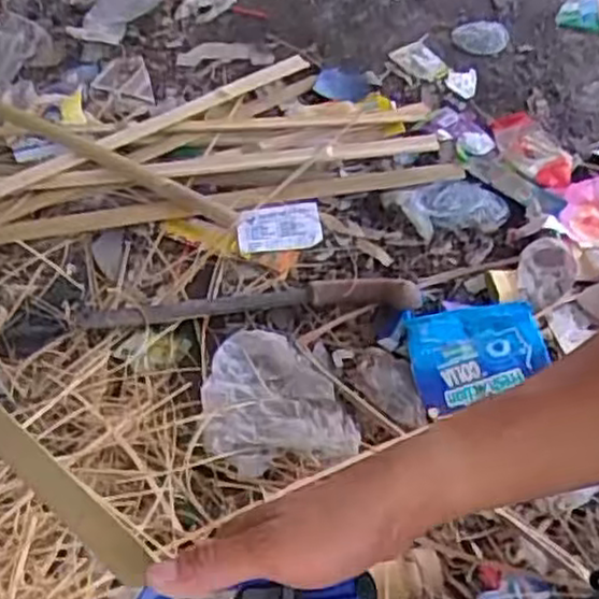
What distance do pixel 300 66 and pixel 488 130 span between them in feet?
1.04

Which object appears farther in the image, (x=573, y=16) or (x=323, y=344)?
(x=573, y=16)

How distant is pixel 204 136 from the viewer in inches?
43.75

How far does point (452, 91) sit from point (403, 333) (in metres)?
0.46

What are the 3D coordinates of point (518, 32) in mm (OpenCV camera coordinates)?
(348, -424, 1227)

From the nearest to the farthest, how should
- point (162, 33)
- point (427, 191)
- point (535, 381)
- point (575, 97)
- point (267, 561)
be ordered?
point (267, 561) → point (535, 381) → point (427, 191) → point (575, 97) → point (162, 33)

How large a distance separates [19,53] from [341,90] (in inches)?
21.61

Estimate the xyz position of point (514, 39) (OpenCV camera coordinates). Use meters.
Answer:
(0.340, -0.412, 1.222)

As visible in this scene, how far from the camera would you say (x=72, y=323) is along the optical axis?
909mm

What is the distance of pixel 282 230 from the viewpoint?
3.215 feet

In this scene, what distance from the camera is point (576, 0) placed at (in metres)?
1.27

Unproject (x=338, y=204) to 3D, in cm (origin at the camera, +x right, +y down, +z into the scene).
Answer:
(5.1, -12.5, 102.4)

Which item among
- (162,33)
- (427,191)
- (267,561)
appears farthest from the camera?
(162,33)

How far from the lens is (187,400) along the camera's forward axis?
83.3 cm

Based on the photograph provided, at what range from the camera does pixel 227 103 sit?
113.7 cm

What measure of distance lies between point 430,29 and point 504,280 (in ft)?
1.74

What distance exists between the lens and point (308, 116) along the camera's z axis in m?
1.12

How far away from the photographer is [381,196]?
1.02 meters

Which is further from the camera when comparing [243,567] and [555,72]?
[555,72]

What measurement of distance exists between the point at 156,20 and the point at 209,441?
2.687ft

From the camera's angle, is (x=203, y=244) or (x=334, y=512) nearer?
(x=334, y=512)

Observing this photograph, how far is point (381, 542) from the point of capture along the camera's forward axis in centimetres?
38.6

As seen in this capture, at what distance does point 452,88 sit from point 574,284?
39.4cm
